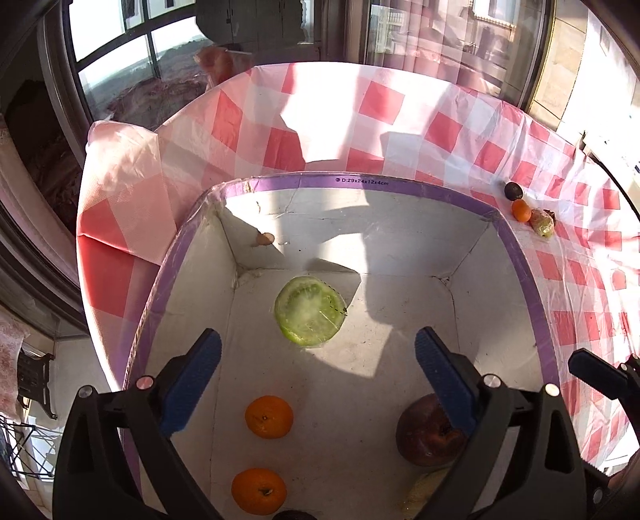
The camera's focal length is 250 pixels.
Before I do anything, I need to know how wide the wrapped green half fruit is.
Options: 0.061 metres | 0.018 metres | 0.027 metres | 0.041 metres
Answer: 0.061 metres
How far off is the wrapped green half fruit at pixel (310, 316) from the dark red apple at pixel (428, 436)?
Options: 0.203 metres | 0.430 metres | 0.295 metres | 0.139 metres
Answer: 0.139 metres
